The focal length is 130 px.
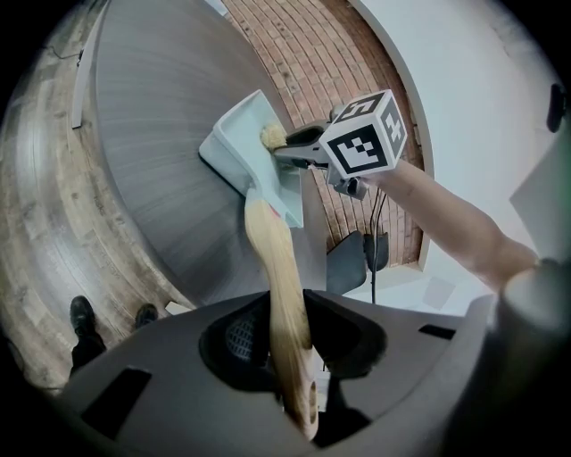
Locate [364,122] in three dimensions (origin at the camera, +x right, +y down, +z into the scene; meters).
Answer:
(0.069, -0.093, 0.093)

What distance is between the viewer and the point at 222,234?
0.348 ft

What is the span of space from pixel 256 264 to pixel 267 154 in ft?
0.59

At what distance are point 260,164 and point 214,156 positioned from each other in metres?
0.10

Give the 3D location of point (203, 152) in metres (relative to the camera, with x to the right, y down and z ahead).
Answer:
(-0.069, -0.062, 0.093)

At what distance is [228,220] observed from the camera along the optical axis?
0.382 ft

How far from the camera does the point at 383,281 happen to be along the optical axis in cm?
93.7

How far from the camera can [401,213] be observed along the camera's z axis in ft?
2.45

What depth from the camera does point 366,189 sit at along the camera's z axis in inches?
8.85

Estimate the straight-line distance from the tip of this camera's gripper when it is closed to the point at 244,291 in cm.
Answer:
4.7

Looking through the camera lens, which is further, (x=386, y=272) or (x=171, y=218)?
(x=386, y=272)

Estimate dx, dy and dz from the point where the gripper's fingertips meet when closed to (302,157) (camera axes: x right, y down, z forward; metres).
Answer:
(0.015, -0.156, 0.076)

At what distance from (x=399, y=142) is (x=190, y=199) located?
0.21 meters

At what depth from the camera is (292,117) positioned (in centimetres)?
61.1

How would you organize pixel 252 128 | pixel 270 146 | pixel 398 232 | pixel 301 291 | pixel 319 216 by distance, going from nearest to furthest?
pixel 301 291 → pixel 252 128 → pixel 270 146 → pixel 319 216 → pixel 398 232

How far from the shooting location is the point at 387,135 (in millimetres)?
95

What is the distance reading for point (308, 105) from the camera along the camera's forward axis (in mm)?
567

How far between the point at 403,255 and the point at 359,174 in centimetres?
118.2

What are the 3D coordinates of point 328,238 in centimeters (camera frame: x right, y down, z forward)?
(30.0, 8.8, 95.4)

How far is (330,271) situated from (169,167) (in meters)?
0.86

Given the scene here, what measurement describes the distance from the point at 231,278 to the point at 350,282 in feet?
3.37

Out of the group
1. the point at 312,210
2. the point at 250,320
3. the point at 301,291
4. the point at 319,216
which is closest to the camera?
the point at 250,320

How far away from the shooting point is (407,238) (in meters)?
0.82

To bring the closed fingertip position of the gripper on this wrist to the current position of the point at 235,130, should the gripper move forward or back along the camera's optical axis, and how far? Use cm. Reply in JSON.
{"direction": "forward", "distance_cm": 3.9}

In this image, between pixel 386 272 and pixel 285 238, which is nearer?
pixel 285 238

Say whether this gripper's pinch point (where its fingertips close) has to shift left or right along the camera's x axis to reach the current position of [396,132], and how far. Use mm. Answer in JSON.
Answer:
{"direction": "right", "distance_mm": 107}

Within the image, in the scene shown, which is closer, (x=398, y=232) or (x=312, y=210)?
(x=312, y=210)
